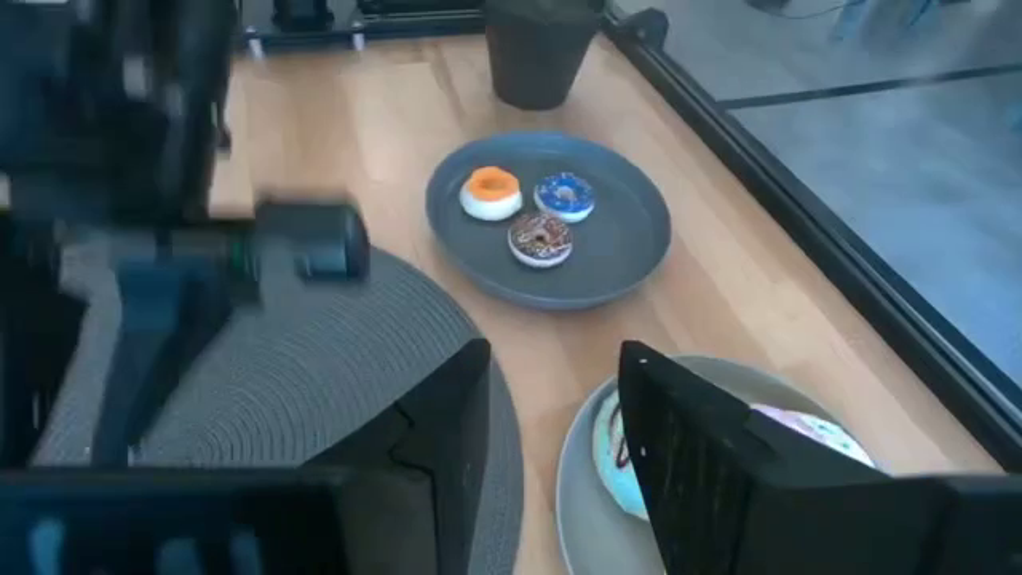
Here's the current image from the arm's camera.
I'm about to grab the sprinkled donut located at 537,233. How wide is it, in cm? Close to 4.7 centimetres.
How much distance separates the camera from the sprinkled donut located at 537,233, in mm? The depth is 391 millimetres.
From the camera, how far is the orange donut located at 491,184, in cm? About 41.5 centimetres.
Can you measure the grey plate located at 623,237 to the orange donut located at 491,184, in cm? Straight line: 11.5 centimetres.
